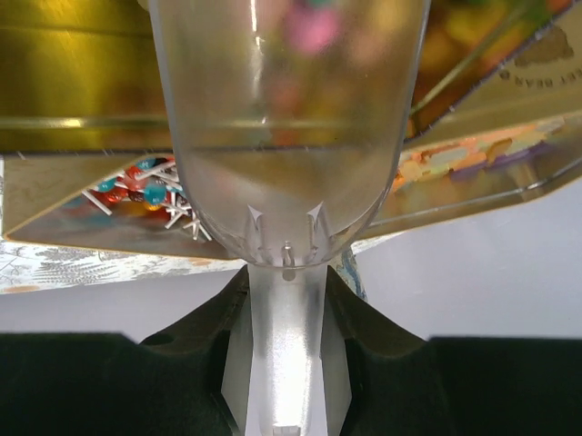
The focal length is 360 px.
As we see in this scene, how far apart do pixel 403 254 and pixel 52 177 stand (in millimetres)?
653

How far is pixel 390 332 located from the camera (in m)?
0.075

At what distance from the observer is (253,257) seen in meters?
0.107

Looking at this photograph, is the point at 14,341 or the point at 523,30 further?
the point at 523,30

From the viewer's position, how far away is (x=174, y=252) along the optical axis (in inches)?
10.80

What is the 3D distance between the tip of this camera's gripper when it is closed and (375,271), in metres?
0.657

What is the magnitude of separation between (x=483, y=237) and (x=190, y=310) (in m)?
0.510

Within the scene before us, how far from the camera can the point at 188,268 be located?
570 millimetres

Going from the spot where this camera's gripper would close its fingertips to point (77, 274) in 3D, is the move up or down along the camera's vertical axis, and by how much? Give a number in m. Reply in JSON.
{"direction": "down", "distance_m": 0.050}

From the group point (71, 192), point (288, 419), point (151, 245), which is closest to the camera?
point (288, 419)

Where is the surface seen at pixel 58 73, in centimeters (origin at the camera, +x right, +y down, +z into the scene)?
(-7.4, -4.8, 11.3)

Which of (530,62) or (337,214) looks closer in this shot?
(337,214)

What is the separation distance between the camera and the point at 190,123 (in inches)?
3.74

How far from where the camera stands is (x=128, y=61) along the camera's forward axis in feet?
0.398

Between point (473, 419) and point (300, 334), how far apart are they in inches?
3.52

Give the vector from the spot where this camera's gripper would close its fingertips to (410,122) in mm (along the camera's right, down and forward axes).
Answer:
(52, -61, 1)

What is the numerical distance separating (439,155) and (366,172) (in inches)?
7.72

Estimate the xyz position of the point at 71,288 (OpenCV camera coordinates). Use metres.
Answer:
(-0.347, 0.105, 0.558)

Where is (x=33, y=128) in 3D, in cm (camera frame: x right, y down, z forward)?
(-8.1, -2.9, 11.1)

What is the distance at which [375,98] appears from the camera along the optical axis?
0.098 metres

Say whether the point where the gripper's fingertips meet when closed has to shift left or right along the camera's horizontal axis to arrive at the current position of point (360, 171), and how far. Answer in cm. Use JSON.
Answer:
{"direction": "right", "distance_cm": 2.2}

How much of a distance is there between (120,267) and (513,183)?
46.6cm

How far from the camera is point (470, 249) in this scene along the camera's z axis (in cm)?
59.1

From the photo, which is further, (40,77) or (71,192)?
(71,192)

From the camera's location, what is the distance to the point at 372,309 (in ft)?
0.302

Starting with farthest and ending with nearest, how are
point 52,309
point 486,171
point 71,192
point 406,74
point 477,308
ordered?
point 477,308, point 52,309, point 486,171, point 71,192, point 406,74

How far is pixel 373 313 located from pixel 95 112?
10.9cm
